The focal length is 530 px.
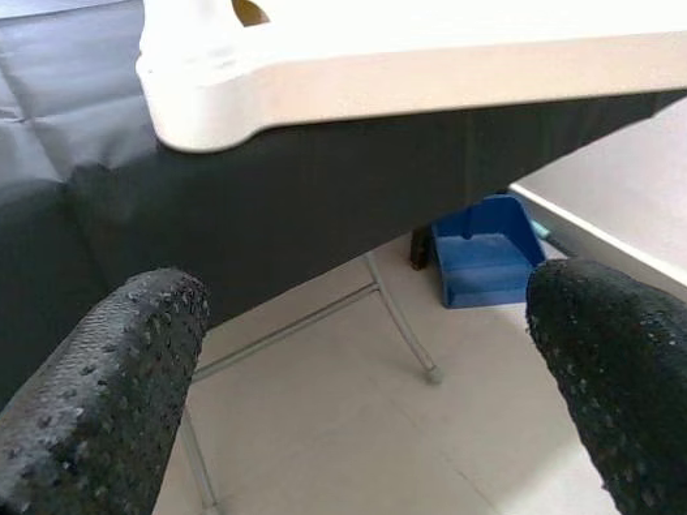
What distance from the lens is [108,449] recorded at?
0.06m

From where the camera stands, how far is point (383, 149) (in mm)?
336

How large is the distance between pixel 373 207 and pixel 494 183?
4.59 inches

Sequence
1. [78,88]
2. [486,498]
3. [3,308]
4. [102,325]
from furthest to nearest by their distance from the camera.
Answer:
[486,498], [78,88], [3,308], [102,325]

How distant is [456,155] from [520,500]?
0.70 meters

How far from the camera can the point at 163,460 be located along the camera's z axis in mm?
78

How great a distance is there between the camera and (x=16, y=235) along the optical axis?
250 millimetres

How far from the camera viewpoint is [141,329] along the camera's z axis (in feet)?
0.24

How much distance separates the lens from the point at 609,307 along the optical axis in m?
0.08

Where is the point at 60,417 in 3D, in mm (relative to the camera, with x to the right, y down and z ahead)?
(-31, 18, 58)

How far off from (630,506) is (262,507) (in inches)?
33.71

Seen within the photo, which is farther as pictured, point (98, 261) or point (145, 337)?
point (98, 261)

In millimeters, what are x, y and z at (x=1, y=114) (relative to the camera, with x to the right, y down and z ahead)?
(-209, -88, 309)

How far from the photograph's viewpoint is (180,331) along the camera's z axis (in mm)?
87

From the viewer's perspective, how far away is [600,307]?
83 millimetres

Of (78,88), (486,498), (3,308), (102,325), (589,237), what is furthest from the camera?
(589,237)

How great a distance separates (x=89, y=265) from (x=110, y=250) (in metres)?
0.01

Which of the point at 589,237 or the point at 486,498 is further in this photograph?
the point at 589,237

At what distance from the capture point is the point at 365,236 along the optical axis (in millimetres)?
372

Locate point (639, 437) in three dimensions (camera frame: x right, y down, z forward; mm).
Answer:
(40, 24, 73)

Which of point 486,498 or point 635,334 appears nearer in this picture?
point 635,334

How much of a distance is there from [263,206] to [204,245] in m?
0.04

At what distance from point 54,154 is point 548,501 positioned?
2.895 feet
